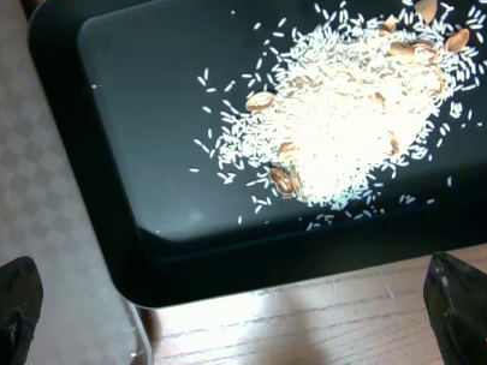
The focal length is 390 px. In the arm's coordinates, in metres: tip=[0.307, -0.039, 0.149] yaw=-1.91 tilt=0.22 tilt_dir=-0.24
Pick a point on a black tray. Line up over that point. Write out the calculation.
Black tray: pixel (130, 34)
Going straight down, the gripper lands at: (232, 150)
Error right in the image: about -0.063 m
Error up in the image: about 0.072 m
Image right, in the arm's axes = (cos(yaw), sin(yaw)) = (cos(-1.91), sin(-1.91)) = (-0.333, -0.943)
Image up, in the arm's axes = (-sin(yaw), cos(yaw)) = (0.943, -0.333)
Move = error right * image right + error up * image up = -0.063 * (-0.333, -0.943) + 0.072 * (0.943, -0.333) = (0.089, 0.035) m
Goal = tip + move = (0.307, -0.039) + (0.089, 0.035) = (0.396, -0.004) m
Distance to move = sqrt(0.089^2 + 0.035^2) = 0.096 m
Lined up to begin with (within 0.02 m)? 0.096 >= 0.02, so no
